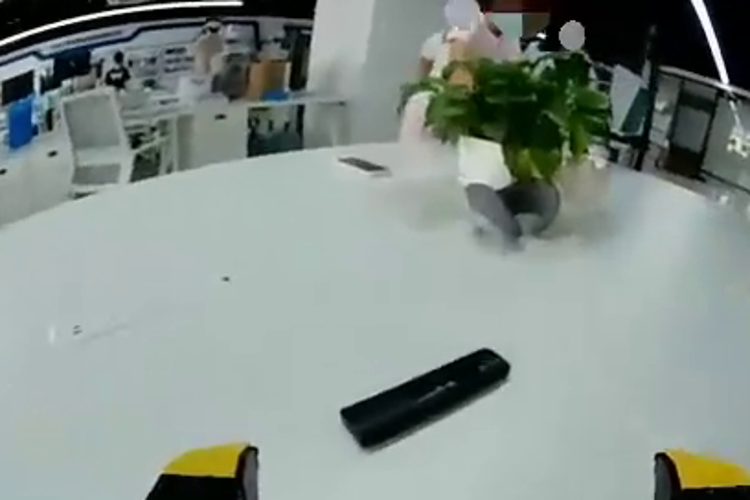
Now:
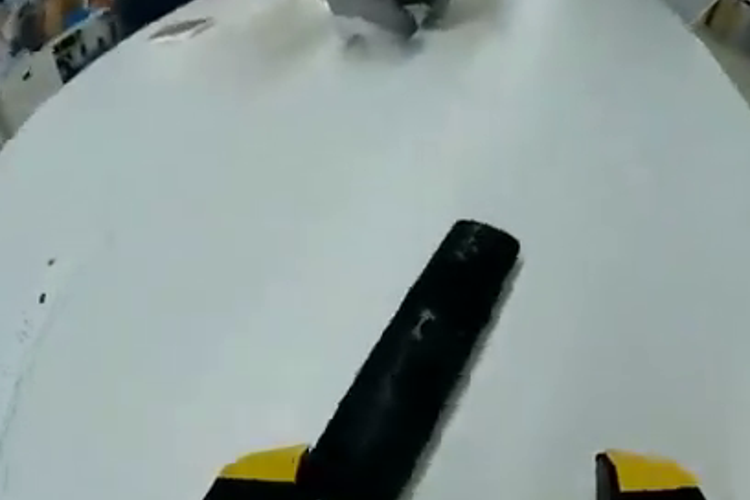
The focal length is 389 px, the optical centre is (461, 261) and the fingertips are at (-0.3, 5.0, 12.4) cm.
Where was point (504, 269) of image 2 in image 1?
[495, 379]
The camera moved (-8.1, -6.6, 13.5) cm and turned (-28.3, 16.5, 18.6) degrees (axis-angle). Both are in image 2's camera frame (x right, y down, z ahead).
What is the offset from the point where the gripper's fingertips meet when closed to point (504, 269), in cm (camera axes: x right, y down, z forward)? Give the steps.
Same point in image 1: (495, 379)
Lens distortion: small
With the camera's turn undone = (495, 379) rotated by (28.3, -16.5, -18.6) degrees = (386, 186)
Parallax in x = 386 - 504 = -118 px
Pixels from centre = 386 - 461 = -75 px
Depth = (focal length · move right - pixels from centre · move ahead) / parallax = (389 · (-8.1) - (-75) · 13.5) / (-118) = (-3150.9 - (-1012.5)) / (-118) = -2138.4 / (-118) = 18.1 cm
Right of the camera = (x - centre x) · depth / focal length = (504 - 461) · 18.1 / 389 = 2.0 cm
Down from the camera = (y - centre y) · depth / focal length = (269 - 261) · 18.1 / 389 = 0.4 cm
Offset = (right, down, depth) - fingertips = (2.0, 0.4, 18.1) - (-0.3, 5.0, 12.4) = (2.3, -4.6, 5.7) cm
Between the fingers? no
